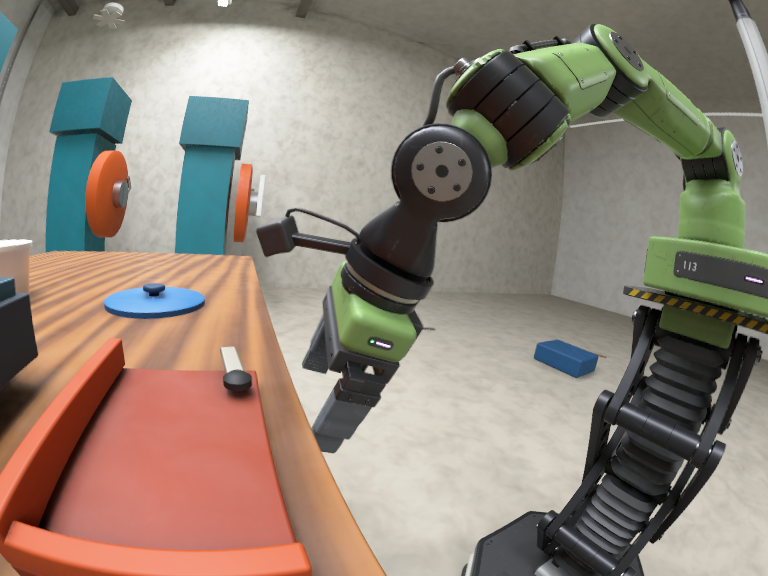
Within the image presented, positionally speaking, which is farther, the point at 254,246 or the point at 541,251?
the point at 541,251

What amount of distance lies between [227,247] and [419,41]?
5.46 m

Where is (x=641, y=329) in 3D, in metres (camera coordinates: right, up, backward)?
(0.473, -0.076, -0.438)

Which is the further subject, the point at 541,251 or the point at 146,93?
the point at 541,251

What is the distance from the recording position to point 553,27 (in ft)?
11.72

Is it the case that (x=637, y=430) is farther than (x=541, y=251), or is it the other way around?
(x=541, y=251)

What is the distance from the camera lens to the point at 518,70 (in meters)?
0.15

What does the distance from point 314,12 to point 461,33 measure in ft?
9.17

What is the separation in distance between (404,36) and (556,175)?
5465mm

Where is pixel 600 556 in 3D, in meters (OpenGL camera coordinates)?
(0.419, -0.520, -0.342)

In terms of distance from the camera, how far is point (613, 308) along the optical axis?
20.879 feet

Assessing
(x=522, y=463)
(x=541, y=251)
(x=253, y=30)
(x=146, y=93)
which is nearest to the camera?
(x=522, y=463)

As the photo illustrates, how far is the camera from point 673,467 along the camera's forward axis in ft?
1.03

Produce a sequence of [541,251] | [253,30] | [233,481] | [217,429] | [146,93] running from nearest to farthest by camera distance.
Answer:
[233,481] → [217,429] → [146,93] → [253,30] → [541,251]

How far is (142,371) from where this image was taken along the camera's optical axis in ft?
0.59

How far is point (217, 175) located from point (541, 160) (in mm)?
7596

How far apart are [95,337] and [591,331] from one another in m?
5.36

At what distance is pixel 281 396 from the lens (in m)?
0.21

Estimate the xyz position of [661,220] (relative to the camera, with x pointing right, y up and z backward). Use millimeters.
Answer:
(6383, 1553, -5120)

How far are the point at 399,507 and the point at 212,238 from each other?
10.503ft

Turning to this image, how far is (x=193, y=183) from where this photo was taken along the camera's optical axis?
9.479ft

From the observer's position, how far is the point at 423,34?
4.75m

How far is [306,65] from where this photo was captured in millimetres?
4357
